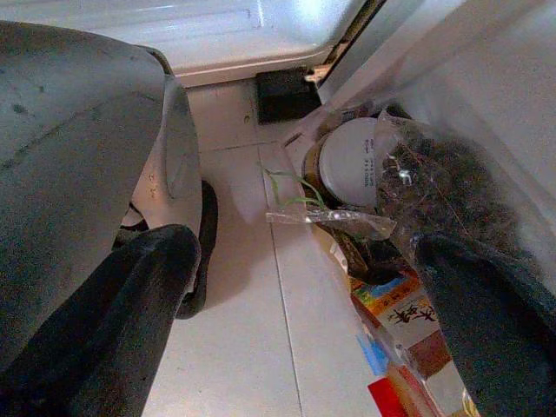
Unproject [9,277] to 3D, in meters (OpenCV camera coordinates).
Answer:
(-0.063, 0.017, 0.082)

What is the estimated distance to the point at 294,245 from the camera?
1.826ft

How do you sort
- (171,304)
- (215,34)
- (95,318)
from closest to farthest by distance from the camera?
(95,318) < (171,304) < (215,34)

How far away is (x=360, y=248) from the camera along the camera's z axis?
346 millimetres

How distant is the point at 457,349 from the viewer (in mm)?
85

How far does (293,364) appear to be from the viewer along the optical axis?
21.13 inches

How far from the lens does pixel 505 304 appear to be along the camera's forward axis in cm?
6.8

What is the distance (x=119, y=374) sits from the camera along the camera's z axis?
0.204 ft

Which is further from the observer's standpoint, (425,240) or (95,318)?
(425,240)

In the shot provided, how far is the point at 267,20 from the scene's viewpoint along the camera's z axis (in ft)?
1.382

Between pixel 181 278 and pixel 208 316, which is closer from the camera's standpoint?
pixel 181 278

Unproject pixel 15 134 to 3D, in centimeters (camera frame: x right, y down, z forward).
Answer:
(-6.9, -1.9, 9.2)

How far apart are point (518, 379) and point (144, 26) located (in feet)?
1.494

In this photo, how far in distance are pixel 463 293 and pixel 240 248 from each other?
0.489 meters

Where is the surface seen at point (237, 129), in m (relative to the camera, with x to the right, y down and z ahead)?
(-0.063, -0.116, 0.543)

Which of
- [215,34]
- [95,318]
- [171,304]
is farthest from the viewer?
[215,34]

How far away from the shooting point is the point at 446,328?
0.090 meters

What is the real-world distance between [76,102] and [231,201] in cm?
44.5

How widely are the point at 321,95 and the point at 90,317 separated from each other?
0.487 meters

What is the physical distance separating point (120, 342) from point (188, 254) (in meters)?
0.037

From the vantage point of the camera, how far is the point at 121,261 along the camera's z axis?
0.074m
